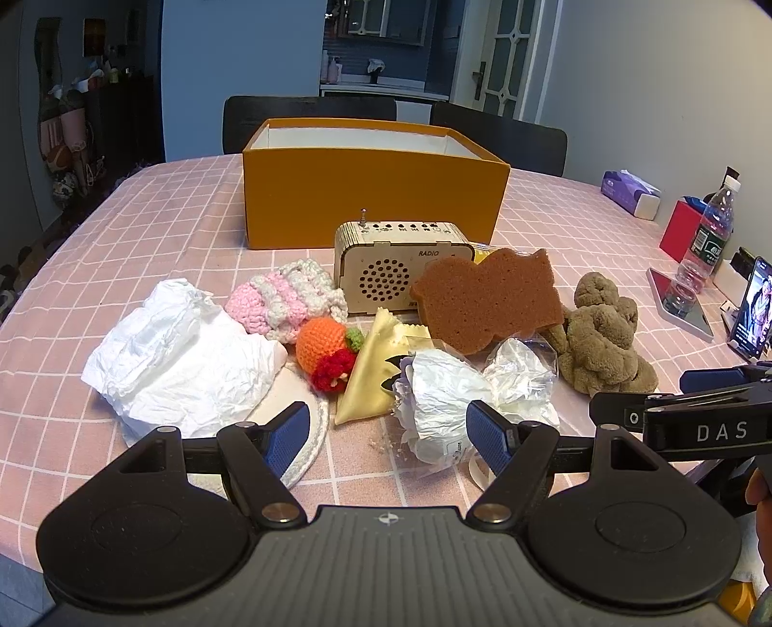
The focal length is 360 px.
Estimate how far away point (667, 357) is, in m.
0.316
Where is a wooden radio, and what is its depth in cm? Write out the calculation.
Location: (401, 267)
Endpoints: (403, 312), (404, 221)
Size in the image = sqrt((404 - 403)^2 + (312 - 221)^2) = 91 px
Real size ≈ 7.7 cm
Distance from the camera = focal length * real size / size in the image = 360 * 7.7 / 91 = 30.5 cm
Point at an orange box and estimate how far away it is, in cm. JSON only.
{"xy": [373, 190], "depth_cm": 34.7}
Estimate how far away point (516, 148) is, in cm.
82.9
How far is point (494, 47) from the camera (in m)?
1.470
